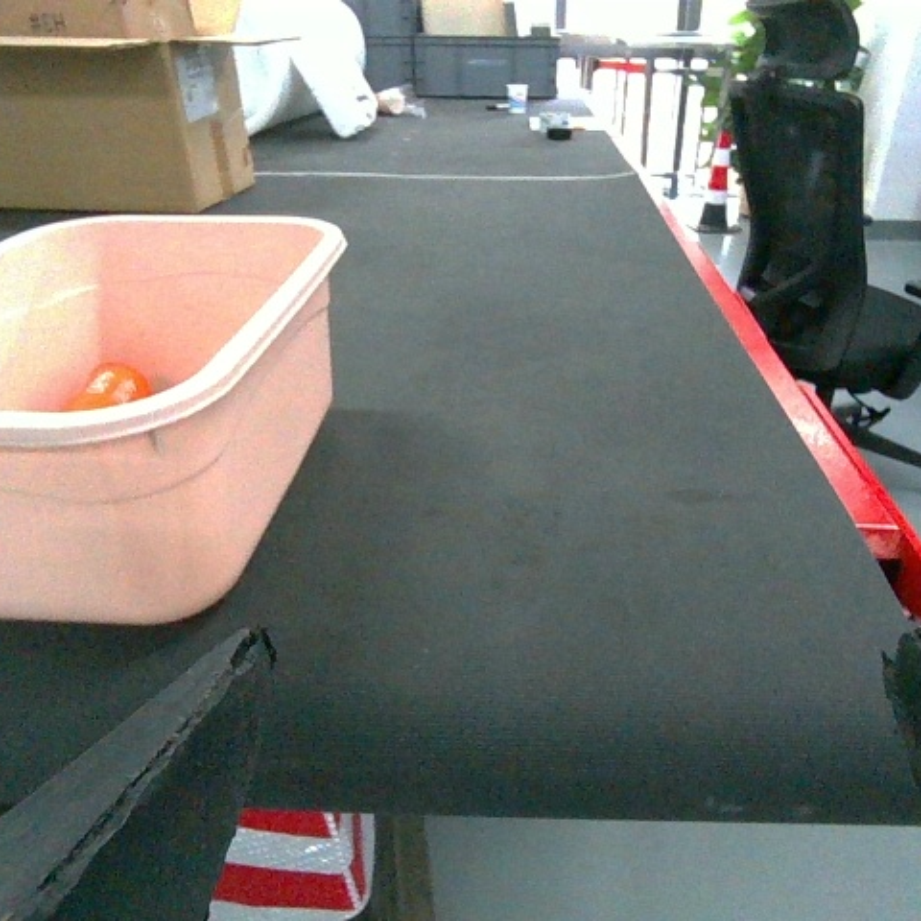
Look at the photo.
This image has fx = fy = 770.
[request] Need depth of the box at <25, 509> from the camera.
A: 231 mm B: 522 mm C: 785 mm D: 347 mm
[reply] D
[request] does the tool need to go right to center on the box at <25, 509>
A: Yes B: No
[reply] B
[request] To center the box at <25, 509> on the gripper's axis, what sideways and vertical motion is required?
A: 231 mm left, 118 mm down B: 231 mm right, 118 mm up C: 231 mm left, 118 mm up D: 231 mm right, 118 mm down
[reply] A
